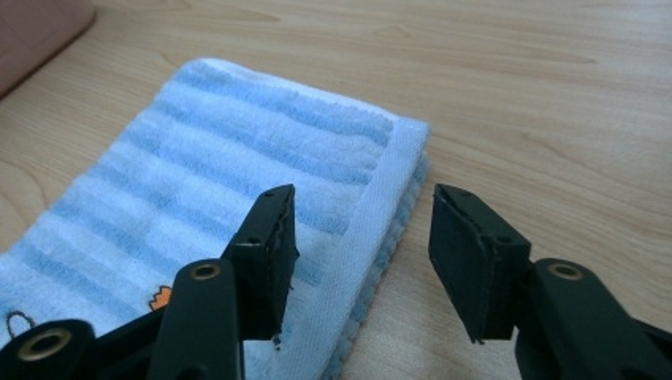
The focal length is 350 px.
From the camera, how far is pixel 105,48? Measure in cm. Round it. Say it as you would aloud. Answer: twenty-two centimetres
Range to pixel 503,241? Measure in cm. Round it. Say it as you would aloud. Answer: seven centimetres
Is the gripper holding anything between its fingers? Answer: No, the gripper's fingers are open with nothing held between them.
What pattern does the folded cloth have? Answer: It has stripes in lighter and darker shades of blue.
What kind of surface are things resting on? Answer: A light wood-grain surface.
